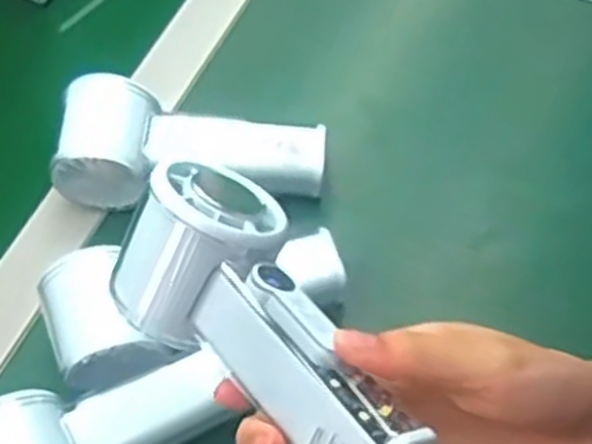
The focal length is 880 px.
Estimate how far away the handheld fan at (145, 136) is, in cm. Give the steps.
Edge pixels: (59, 132), (322, 186)
True span ≈ 15.2 cm
Span in the image = √((322 − 59)² + (186 − 132)²) = 268 px
Distance = focal length × true span ÷ span in the image = 880 × 15.2 ÷ 268 = 49.9 cm
